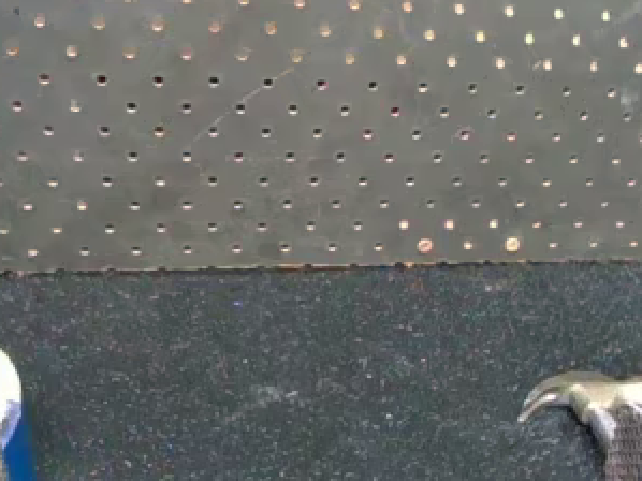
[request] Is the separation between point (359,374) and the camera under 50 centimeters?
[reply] Yes
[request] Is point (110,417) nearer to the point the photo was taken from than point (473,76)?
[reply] Yes
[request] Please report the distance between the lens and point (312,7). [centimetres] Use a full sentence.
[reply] Relative to the camera, point (312,7) sits at a depth of 31.4 centimeters.
